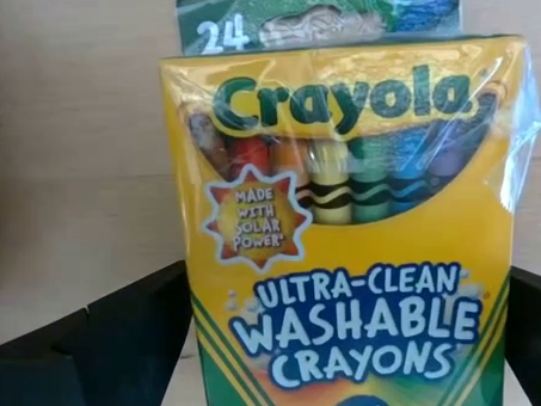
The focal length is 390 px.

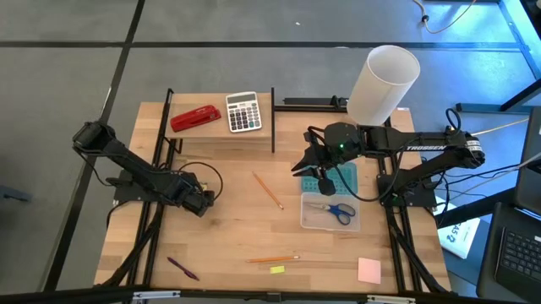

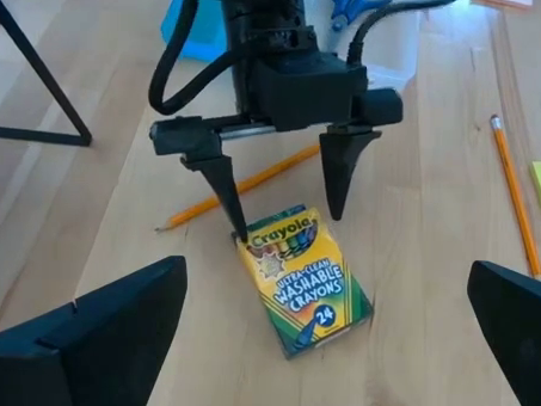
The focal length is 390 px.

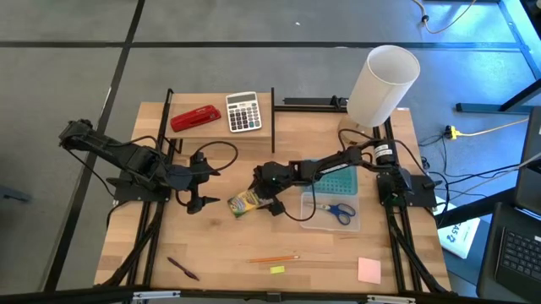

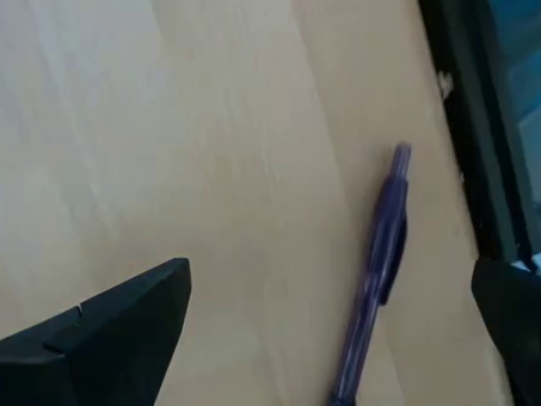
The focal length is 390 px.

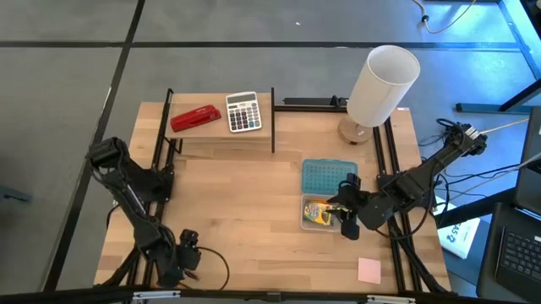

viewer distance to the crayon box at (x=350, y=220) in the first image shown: 8 cm
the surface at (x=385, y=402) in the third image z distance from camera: 28 cm
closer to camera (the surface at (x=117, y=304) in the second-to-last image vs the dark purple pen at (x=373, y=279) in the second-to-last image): the surface at (x=117, y=304) in the second-to-last image
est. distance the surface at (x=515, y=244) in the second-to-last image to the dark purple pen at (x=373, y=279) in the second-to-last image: 6 cm
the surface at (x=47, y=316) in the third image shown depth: 7 cm
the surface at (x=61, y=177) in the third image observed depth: 36 cm
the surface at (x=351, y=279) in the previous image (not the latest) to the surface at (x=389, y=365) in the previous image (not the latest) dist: 4 cm
